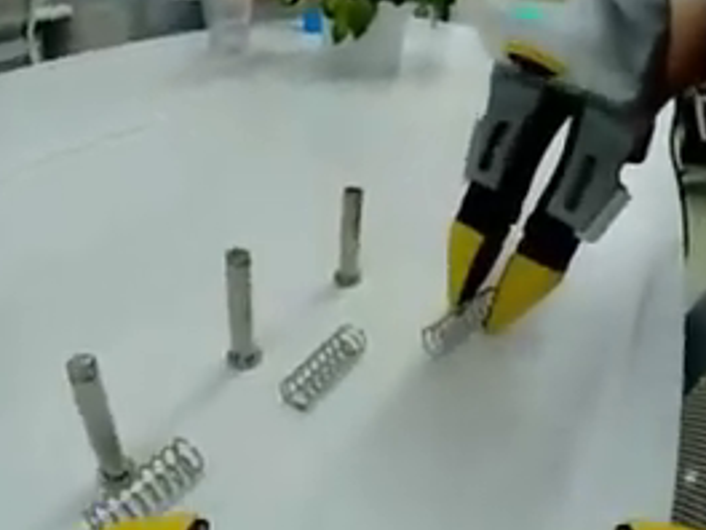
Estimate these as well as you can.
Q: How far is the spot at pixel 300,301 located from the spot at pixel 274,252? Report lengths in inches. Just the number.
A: 2.4
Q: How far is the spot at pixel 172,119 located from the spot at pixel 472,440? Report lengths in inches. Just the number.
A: 21.5
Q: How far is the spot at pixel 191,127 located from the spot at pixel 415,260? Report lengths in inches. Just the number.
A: 14.5
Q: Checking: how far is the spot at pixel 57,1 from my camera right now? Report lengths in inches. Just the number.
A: 103.3
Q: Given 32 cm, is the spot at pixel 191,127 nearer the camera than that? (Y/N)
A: N
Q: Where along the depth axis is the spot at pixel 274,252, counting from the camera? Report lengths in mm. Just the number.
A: 366
